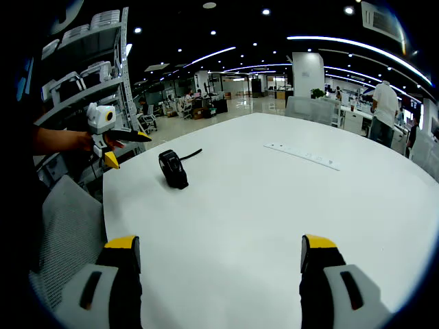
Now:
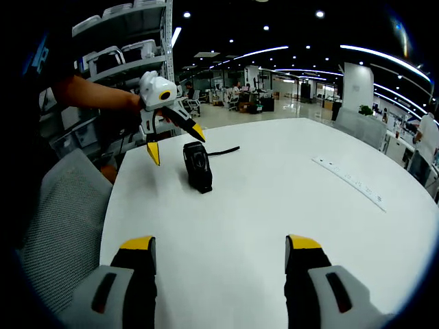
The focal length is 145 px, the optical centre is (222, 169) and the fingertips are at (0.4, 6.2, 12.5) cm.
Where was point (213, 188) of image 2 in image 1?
[189, 183]
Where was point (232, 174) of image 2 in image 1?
[202, 174]
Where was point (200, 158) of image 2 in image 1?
[175, 161]
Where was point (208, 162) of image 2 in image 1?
[180, 163]
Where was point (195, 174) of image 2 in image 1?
[172, 175]
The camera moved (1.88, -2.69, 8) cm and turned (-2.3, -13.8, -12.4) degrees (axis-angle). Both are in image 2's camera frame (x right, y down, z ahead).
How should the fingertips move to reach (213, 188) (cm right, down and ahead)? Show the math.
In image 1: (189, 183)
Lens distortion: too large to triangulate
Estimated depth ~ 30.8 cm
Right of the camera = (x - centre x) * depth / focal length = (213 - 222) * 30.8 / 145 = -1.9 cm
Down from the camera = (y - centre y) * depth / focal length = (188 - 169) * 30.8 / 145 = 4.0 cm
Offset = (right, down, depth) - fingertips = (-1.9, 4.0, 30.8) - (0.4, 6.2, 12.5) = (-2.3, -2.2, 18.3) cm
Between the fingers? no
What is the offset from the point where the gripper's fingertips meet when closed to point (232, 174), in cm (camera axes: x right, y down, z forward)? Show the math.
In image 1: (202, 174)
Lens distortion: too large to triangulate
Estimated depth ~ 34.7 cm
Right of the camera ~ 2.6 cm
Down from the camera ~ 1.2 cm
Offset = (right, down, depth) - fingertips = (2.6, 1.2, 34.7) - (0.4, 6.2, 12.5) = (2.2, -5.0, 22.2) cm
Between the fingers? no
